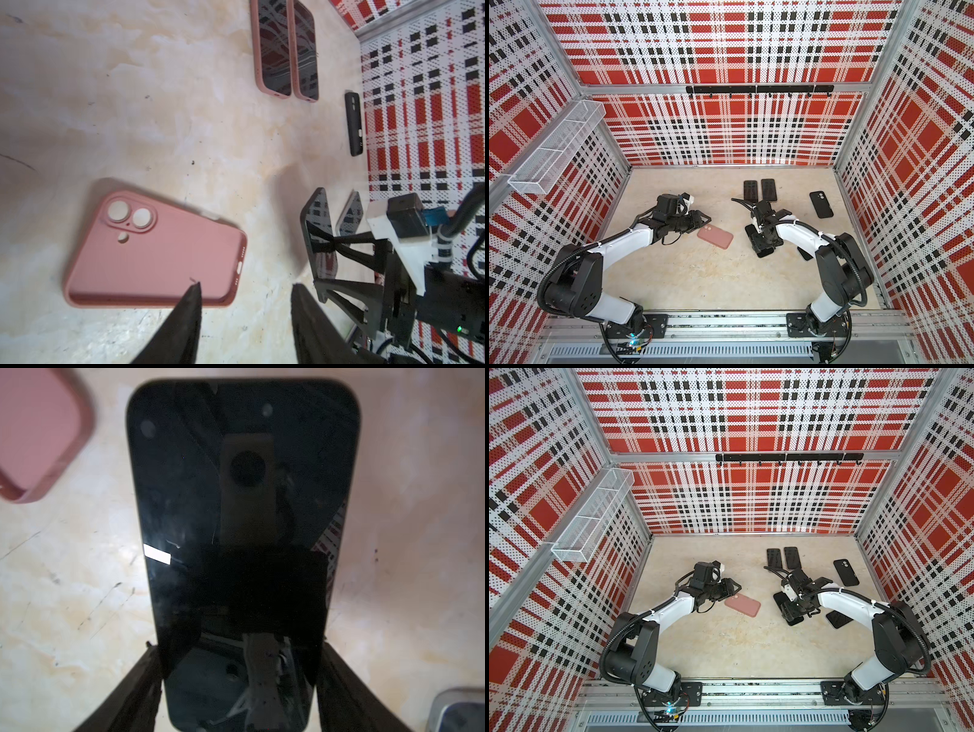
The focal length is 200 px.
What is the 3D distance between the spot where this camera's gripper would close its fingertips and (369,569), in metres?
0.092

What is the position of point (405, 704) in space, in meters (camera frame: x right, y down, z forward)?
(0.116, 0.103, 0.149)

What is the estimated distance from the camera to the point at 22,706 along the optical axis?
0.172 metres

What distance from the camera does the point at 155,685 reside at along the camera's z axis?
0.249ft

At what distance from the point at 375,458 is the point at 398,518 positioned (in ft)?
0.114

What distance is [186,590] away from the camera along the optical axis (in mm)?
72

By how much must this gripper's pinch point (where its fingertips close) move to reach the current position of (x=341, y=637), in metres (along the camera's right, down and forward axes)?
(0.068, 0.006, 0.042)

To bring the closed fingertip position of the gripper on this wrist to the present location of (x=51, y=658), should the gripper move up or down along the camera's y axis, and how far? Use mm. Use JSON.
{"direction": "down", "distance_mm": 31}

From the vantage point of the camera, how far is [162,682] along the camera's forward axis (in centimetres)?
7.0

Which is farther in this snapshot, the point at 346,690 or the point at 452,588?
the point at 452,588

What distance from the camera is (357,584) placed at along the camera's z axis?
0.127 m

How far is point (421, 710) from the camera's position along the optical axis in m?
0.150

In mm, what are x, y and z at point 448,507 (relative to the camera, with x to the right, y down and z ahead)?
(112, -22, 112)

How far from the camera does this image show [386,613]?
131 millimetres

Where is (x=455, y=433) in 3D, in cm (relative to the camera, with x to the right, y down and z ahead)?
(10.7, -5.5, 10.3)

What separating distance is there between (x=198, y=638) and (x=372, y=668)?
5.17 inches

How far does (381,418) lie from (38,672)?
0.938 ft

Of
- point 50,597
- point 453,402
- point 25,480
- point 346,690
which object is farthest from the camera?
point 50,597

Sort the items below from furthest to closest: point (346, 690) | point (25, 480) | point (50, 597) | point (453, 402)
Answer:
point (50, 597) > point (25, 480) > point (453, 402) > point (346, 690)

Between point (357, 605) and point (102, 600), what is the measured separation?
0.170 meters

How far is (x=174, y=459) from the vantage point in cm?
6.1

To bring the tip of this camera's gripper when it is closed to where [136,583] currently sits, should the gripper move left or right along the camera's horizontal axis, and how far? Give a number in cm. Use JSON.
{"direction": "left", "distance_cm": 6.8}

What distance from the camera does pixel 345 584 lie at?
12.7 centimetres

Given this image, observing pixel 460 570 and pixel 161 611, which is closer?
pixel 161 611

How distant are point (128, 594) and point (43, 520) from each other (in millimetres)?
69

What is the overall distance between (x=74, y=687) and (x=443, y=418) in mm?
294

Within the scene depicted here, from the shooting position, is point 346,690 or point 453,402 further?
point 453,402
